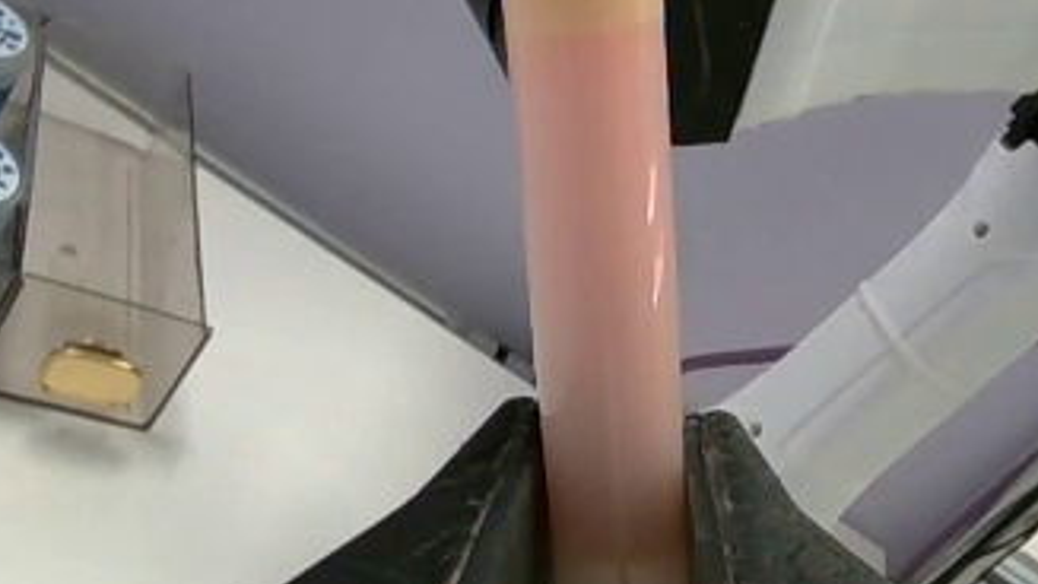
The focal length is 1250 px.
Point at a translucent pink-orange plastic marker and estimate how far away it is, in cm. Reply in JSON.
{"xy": [585, 20], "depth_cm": 11.1}
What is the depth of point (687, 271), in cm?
82.0
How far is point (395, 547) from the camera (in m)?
0.10
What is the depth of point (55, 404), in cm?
53.1
